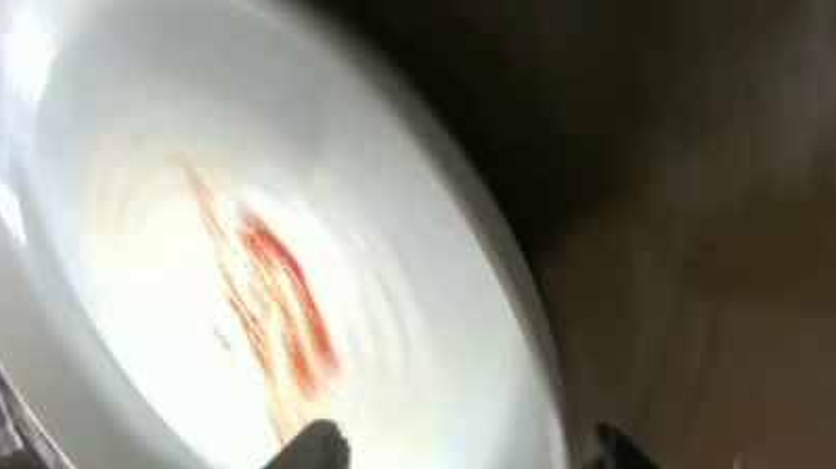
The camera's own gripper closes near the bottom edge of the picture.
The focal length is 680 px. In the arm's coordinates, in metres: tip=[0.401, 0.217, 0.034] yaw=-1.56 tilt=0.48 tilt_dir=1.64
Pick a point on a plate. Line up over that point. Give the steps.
Plate: pixel (235, 262)
Going straight down, the gripper lands at: (554, 316)
Gap right in the image ≈ -0.080 m
Gap up in the image ≈ -0.011 m (measured parallel to the ground, though from here the point appears above the landing spot)
Image right, in the arm's axes = (cos(yaw), sin(yaw)) = (cos(-1.56), sin(-1.56)) = (0.011, -1.000)
Image up, in the arm's axes = (-sin(yaw), cos(yaw)) = (1.000, 0.011)
Move = gap right × image right + gap up × image up = -0.080 × (0.011, -1.000) + (-0.011) × (1.000, 0.011) = (-0.012, 0.080) m
Goal = tip + move = (0.401, 0.217) + (-0.012, 0.080) = (0.389, 0.297) m
Distance to move = √((-0.012)² + 0.080²) = 0.081 m
Lined up before the move (within 0.02 m)? 0.081 ≥ 0.02, so no
